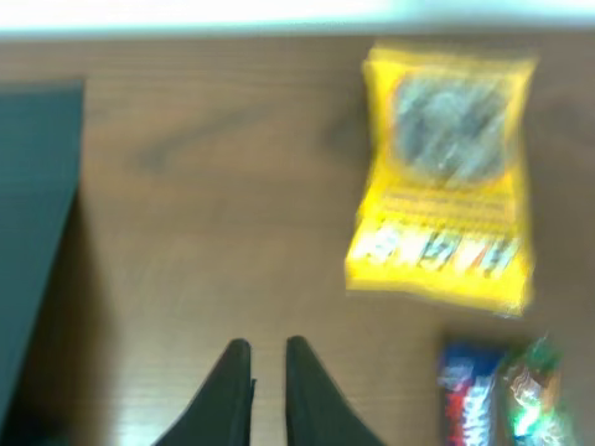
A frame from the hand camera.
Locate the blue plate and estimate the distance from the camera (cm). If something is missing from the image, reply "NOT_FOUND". NOT_FOUND
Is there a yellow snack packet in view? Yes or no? Yes.
